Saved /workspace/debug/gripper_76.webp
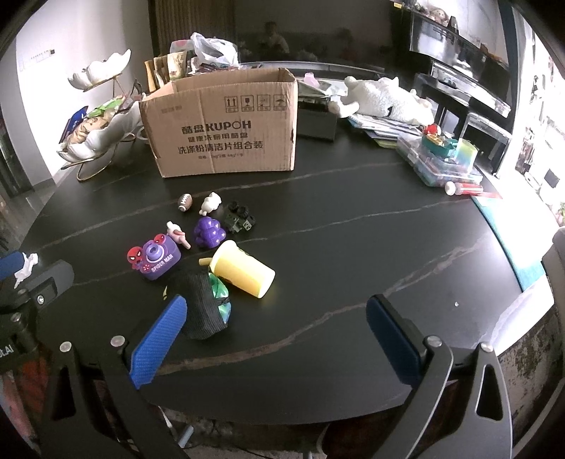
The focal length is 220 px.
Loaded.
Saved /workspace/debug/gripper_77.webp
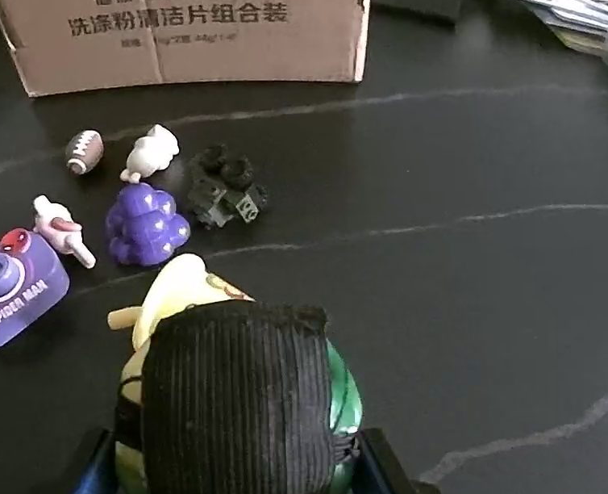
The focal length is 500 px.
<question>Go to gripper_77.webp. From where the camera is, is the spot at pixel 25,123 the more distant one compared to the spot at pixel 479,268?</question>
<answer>Yes</answer>
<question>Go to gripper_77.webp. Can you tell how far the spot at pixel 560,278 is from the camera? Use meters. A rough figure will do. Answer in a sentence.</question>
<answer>The range from the camera to the spot at pixel 560,278 is 0.22 meters.</answer>
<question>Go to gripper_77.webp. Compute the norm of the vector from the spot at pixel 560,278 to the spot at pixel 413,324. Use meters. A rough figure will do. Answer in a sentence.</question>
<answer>The distance from the spot at pixel 560,278 to the spot at pixel 413,324 is 0.09 meters.</answer>
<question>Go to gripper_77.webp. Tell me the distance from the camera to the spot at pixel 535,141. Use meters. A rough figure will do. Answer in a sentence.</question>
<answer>The spot at pixel 535,141 appears at a camera distance of 0.29 meters.</answer>
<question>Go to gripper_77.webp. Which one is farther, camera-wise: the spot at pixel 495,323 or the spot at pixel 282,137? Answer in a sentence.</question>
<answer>Of the spot at pixel 495,323 and the spot at pixel 282,137, the one sitting further away is the spot at pixel 282,137.</answer>
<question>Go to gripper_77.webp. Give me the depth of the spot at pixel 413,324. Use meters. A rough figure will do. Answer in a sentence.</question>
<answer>Looking through the camera, the spot at pixel 413,324 is about 0.21 meters away.</answer>
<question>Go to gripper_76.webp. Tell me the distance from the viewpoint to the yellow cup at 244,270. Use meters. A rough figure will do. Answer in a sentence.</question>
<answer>From the lens, the yellow cup at 244,270 is about 0.20 meters away.</answer>
